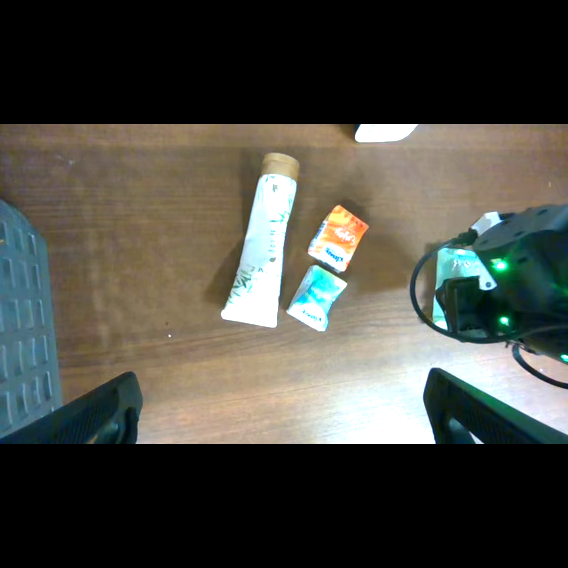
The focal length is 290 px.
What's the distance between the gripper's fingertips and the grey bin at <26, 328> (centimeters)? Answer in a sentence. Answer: I estimate 29 cm.
